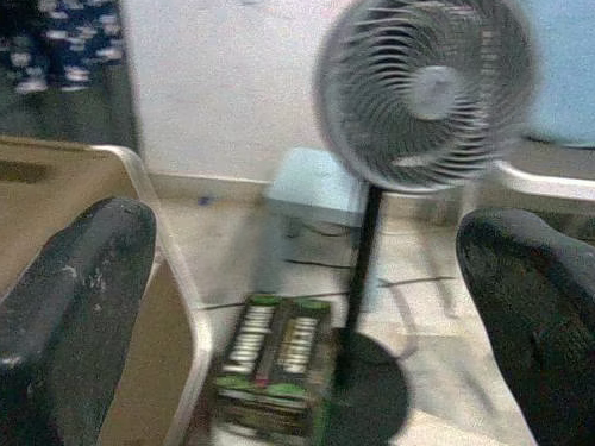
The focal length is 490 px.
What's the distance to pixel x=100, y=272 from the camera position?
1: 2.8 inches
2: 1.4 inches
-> 1
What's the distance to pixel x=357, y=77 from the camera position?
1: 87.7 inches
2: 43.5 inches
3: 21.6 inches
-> 3
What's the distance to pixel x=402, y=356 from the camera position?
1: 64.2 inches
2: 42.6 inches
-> 2
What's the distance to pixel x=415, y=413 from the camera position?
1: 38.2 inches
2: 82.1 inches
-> 1
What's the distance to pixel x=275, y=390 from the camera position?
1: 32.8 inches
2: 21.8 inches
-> 1
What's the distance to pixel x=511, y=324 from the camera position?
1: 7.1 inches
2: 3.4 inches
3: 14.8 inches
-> 2
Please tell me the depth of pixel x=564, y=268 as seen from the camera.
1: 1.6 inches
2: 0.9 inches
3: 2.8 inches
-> 3
